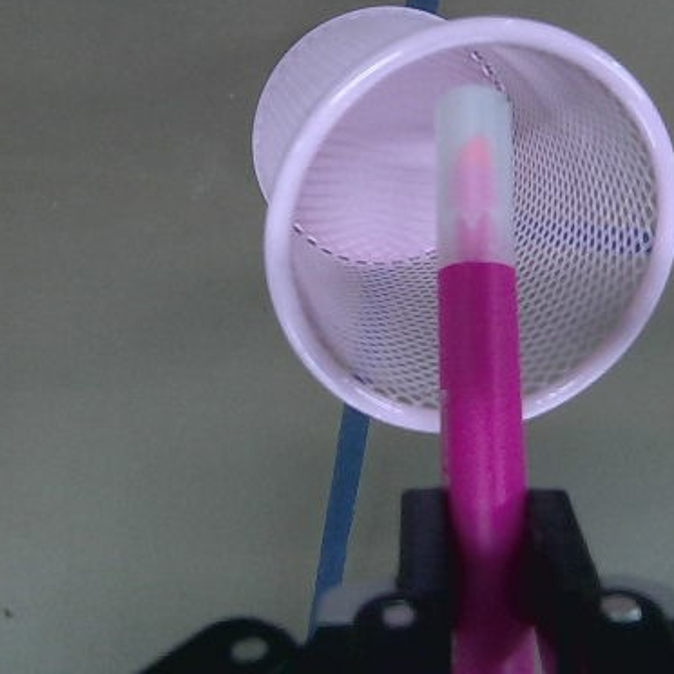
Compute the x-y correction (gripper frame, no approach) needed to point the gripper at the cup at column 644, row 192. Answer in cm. right: 4cm, up: 7cm
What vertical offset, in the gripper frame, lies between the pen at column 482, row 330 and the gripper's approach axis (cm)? up: 4cm
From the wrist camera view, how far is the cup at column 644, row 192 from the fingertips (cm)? 8cm
